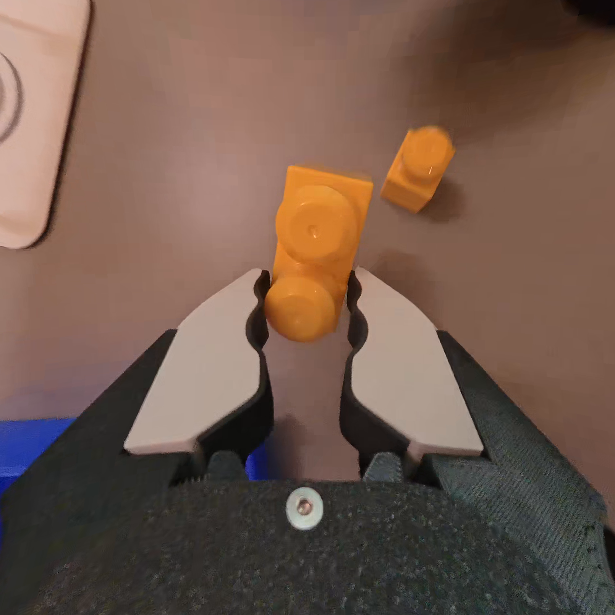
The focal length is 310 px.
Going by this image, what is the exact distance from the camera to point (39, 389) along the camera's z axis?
0.879 ft

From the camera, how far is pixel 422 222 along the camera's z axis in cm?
22.5

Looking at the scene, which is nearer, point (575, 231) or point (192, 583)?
point (192, 583)

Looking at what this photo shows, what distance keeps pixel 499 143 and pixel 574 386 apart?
0.18 metres

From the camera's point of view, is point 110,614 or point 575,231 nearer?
point 110,614

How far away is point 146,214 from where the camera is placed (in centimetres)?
24.8

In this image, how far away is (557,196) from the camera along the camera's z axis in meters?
0.21

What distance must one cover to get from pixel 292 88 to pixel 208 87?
0.07m

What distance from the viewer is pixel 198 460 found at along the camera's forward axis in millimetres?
64

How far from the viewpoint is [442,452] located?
6.3 cm

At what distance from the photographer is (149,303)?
0.830 ft

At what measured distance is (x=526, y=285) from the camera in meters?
0.22

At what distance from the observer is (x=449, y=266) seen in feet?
0.74

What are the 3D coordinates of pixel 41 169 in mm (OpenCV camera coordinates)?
(-218, -114, 250)

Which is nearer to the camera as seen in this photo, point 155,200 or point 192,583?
point 192,583

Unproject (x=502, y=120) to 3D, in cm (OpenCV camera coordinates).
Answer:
(13.9, -13.4, 21.3)

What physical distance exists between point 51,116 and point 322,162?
225 millimetres

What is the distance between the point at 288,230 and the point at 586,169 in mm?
241

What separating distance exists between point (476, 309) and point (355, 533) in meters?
0.21

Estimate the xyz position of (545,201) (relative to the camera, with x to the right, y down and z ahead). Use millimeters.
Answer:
(169, -76, 214)

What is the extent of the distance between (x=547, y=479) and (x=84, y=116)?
1.153 ft
